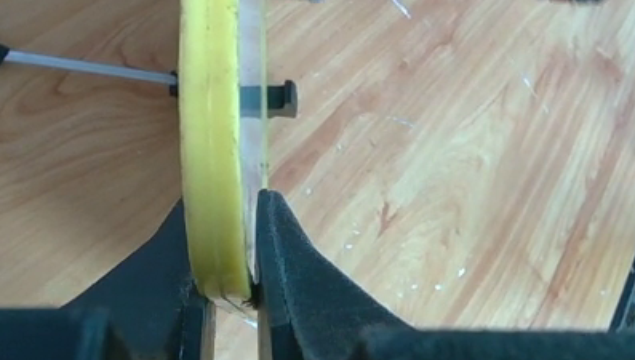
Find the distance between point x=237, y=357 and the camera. 34.0 cm
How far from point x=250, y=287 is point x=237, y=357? 25.5 cm
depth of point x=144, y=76 33.6 cm
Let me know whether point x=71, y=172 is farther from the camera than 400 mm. No
